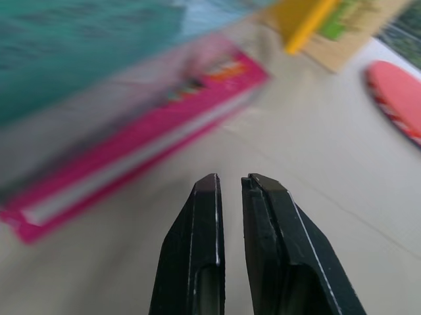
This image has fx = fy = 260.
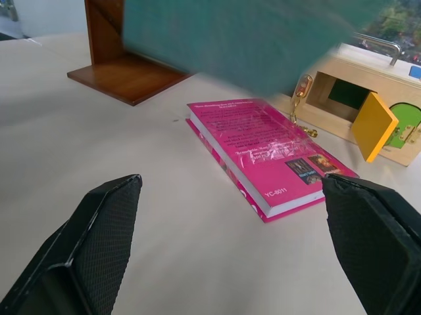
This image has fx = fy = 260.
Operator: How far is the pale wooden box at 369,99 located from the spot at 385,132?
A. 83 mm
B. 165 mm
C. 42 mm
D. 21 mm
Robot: A. 83 mm
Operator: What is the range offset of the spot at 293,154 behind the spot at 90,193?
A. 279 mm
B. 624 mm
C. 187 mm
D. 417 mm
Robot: A. 279 mm
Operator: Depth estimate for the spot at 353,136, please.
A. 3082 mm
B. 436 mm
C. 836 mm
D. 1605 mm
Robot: B. 436 mm
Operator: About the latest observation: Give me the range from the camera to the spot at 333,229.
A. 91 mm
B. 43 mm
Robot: A. 91 mm
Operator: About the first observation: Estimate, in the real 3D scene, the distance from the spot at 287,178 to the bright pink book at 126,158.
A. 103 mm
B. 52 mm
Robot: A. 103 mm
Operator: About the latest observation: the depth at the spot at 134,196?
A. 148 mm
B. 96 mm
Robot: B. 96 mm
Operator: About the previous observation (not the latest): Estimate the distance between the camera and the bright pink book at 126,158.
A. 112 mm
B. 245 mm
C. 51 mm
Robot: A. 112 mm
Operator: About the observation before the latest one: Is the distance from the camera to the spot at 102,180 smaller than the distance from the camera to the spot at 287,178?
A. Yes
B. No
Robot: A. Yes
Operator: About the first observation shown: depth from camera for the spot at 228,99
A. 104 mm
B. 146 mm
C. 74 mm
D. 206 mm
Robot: B. 146 mm
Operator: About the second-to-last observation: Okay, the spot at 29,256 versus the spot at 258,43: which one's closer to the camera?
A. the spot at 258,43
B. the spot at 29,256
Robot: B. the spot at 29,256
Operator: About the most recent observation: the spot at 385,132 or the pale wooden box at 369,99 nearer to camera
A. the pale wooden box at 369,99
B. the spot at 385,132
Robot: B. the spot at 385,132
